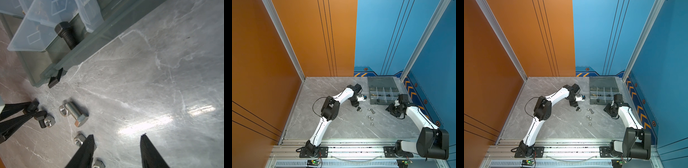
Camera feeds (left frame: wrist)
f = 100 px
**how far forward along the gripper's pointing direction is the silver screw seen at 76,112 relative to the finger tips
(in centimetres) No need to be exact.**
About 9 centimetres.

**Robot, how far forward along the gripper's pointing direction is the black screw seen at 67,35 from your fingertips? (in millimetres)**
110 millimetres ahead.

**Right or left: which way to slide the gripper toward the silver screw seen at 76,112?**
Left!

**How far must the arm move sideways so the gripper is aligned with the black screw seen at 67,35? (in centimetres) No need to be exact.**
That's 8 centimetres left.

